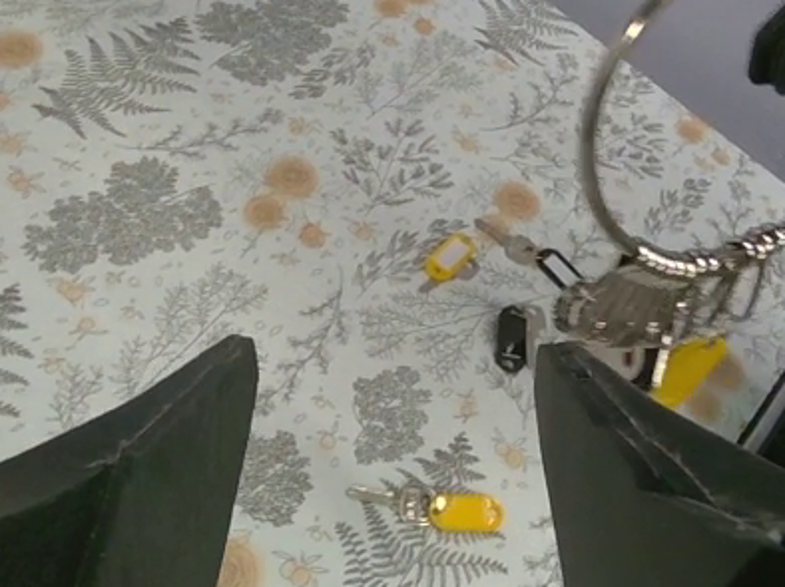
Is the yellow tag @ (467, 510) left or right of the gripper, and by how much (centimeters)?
right 3.8cm

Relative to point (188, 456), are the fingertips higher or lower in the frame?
higher

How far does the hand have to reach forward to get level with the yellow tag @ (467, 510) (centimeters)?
10.2cm

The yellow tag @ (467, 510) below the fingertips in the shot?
yes

